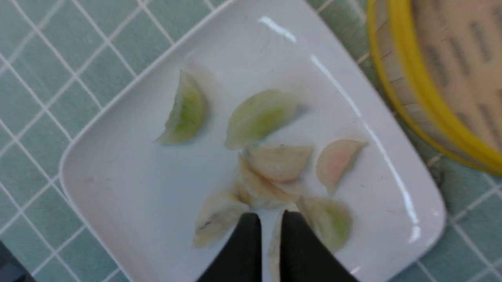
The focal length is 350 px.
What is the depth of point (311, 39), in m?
0.279
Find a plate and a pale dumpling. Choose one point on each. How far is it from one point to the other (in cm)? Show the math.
Plate: at (138, 183), depth ≈ 32.5 cm
Pale dumpling: at (277, 161), depth ≈ 28.7 cm
Gap in the image plane ≈ 12.7 cm
Depth gap = 32.5 - 28.7 = 3.8 cm
Distance = √(gap in the image plane² + depth gap²) = √(12.7² + 3.8²) = 13.3 cm
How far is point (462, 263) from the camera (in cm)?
29.2
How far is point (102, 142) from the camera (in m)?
0.329
